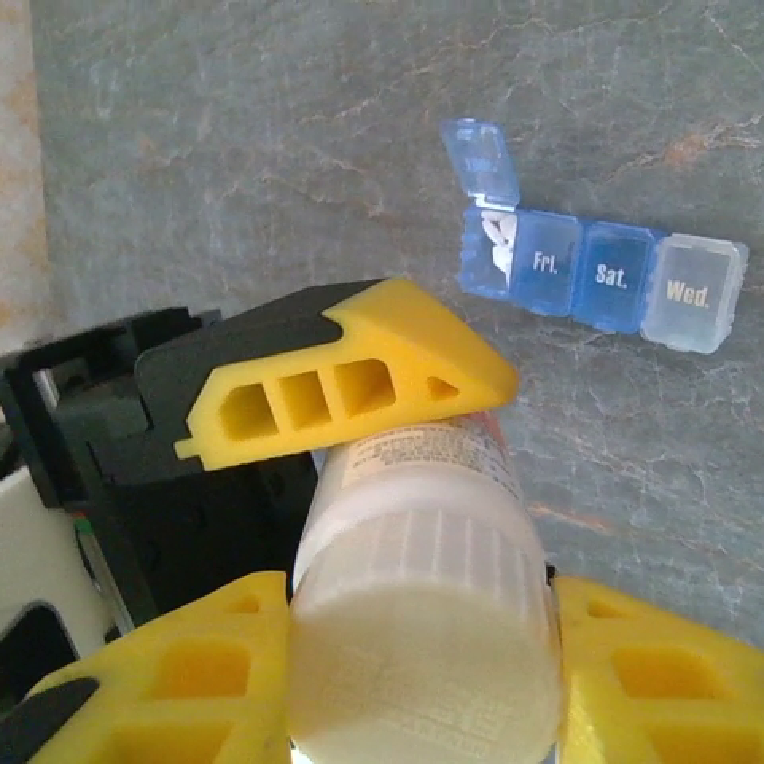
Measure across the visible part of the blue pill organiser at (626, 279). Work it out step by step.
Real span ~ 11.2 cm
Edges: (472, 205), (740, 284)
Apparent span = sqrt((740 - 472)**2 + (284 - 205)**2) = 279 px
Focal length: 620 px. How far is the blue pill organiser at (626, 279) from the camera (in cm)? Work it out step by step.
Depth = focal length * real span / apparent span = 620 * 11.2 / 279 = 24.9 cm
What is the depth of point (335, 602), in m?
0.075
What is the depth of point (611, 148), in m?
0.246
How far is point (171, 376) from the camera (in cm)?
11.6
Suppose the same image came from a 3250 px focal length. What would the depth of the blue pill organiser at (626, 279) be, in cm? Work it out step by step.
Depth = focal length * real span / apparent span = 3250 * 11.2 / 279 = 130.5 cm
